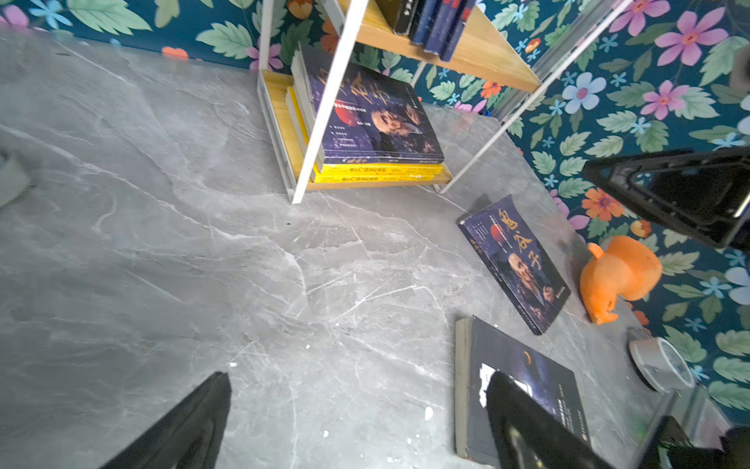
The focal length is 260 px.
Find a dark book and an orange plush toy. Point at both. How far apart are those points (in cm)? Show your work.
Dark book: pixel (379, 129), depth ≈ 36.2 cm
Orange plush toy: pixel (623, 269), depth ≈ 51.2 cm
Gap in the image plane ≈ 53.0 cm
Depth gap = 51.2 − 36.2 = 15.0 cm
Distance = √(gap in the image plane² + depth gap²) = √(53.0² + 15.0²) = 55.1 cm
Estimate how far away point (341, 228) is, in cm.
36.0
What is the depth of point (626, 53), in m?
0.601
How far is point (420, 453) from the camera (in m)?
0.270
